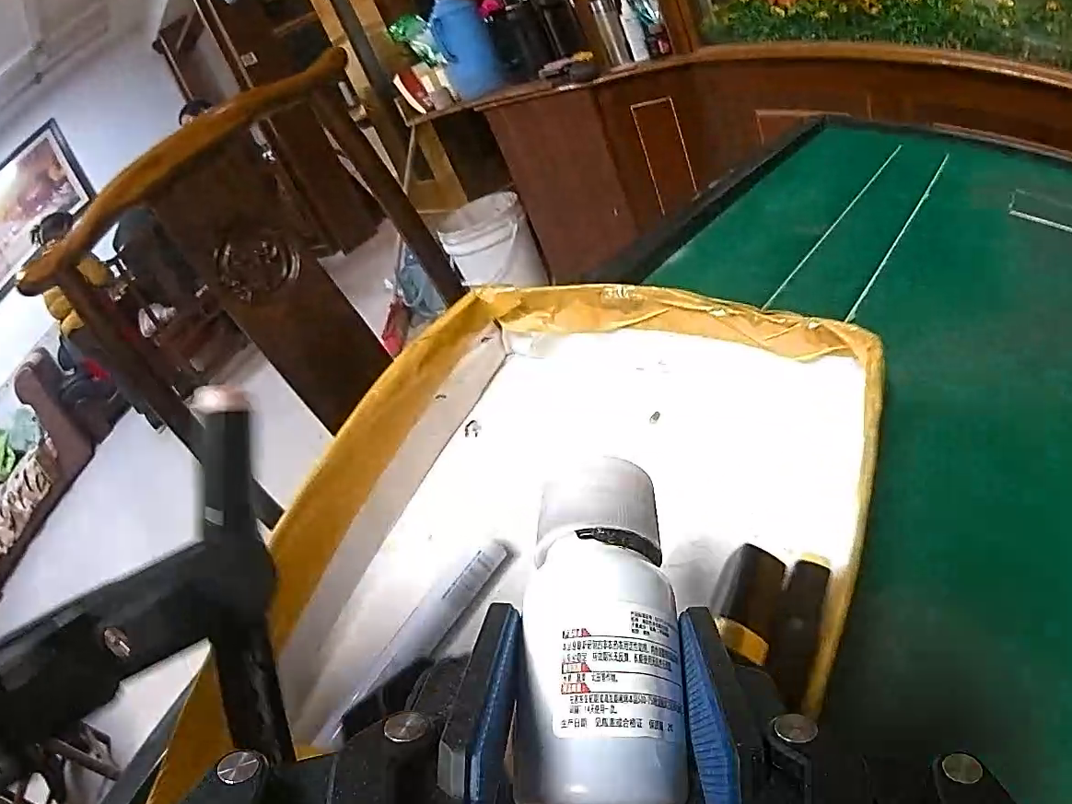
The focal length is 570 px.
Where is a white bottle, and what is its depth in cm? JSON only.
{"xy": [600, 710], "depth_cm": 9.3}
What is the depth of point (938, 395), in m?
0.21
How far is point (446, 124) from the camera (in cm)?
175.2
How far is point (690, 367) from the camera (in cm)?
22.3
